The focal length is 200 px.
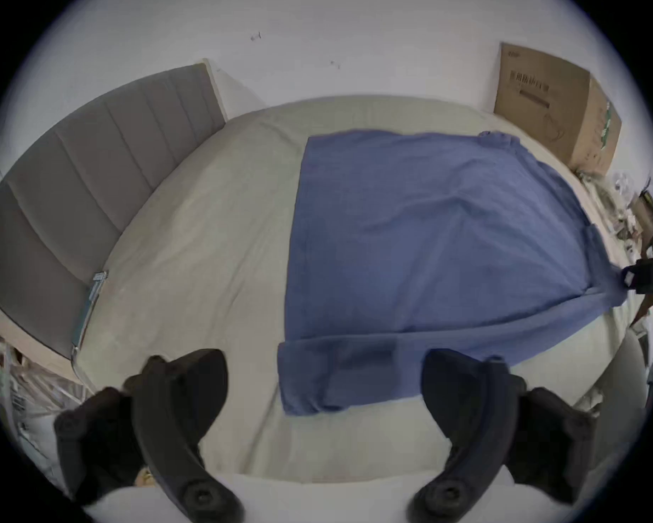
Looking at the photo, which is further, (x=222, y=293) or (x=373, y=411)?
(x=222, y=293)

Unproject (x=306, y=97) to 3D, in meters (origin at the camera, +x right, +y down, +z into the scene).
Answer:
(-0.091, -0.787, 0.759)

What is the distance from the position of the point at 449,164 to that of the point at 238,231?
13.52 inches

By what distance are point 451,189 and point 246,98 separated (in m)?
1.030

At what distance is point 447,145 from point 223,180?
0.456 meters

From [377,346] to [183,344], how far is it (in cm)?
17.9

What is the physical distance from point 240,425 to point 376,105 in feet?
2.760

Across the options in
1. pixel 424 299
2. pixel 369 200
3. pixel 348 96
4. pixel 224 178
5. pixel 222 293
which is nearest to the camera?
pixel 424 299

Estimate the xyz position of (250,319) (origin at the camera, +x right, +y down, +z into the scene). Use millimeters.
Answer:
(-67, 52, 166)

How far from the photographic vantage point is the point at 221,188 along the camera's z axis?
0.309 m

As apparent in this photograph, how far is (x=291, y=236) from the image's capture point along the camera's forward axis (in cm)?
21.6

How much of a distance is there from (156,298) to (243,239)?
13.9cm

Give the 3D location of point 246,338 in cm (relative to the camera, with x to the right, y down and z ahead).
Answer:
(-6.8, 6.6, 15.6)

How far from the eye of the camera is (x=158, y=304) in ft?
0.605

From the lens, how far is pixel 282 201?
0.257 meters

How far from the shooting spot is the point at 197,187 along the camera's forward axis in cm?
33.5

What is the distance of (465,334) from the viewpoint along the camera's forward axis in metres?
0.127

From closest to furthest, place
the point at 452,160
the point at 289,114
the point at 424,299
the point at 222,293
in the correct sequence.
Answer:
the point at 424,299 < the point at 222,293 < the point at 452,160 < the point at 289,114

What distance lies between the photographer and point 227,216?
257 mm

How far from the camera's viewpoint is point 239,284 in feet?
0.620

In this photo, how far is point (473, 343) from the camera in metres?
0.121

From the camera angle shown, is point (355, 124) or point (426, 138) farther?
point (355, 124)

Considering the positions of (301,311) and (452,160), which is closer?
(301,311)
